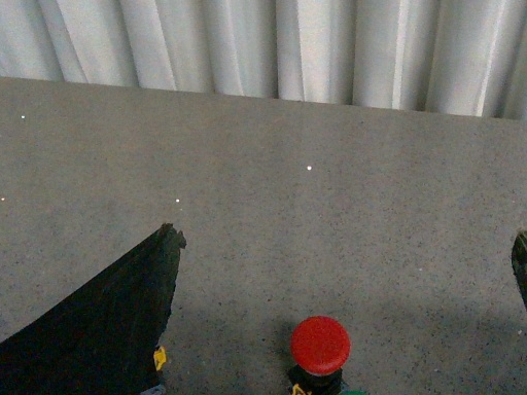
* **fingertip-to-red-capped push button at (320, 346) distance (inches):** 7.2
